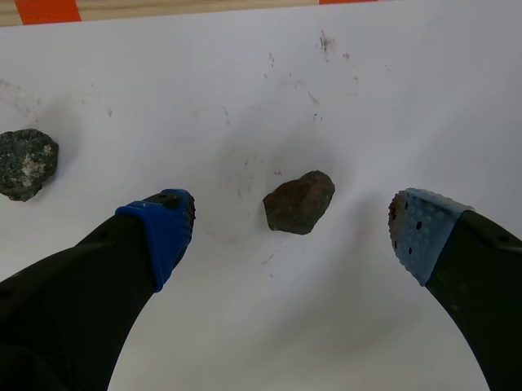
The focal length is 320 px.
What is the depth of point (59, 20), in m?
0.108
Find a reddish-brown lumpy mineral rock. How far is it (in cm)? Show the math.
Location: (299, 203)
Edge pixels: (267, 221), (334, 191)
Size in the image = √((334 − 267)² + (221 − 191)²) = 73 px
Actual size ≈ 2.9 cm
Distance from the camera = focal length × actual size ÷ size in the image = 320 × 2.9 ÷ 73 = 12.7 cm
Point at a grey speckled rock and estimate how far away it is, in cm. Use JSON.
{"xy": [26, 163], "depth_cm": 11.0}
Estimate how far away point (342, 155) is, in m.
0.128
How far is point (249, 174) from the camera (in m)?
0.131
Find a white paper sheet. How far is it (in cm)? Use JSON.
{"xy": [383, 98], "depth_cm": 12.0}
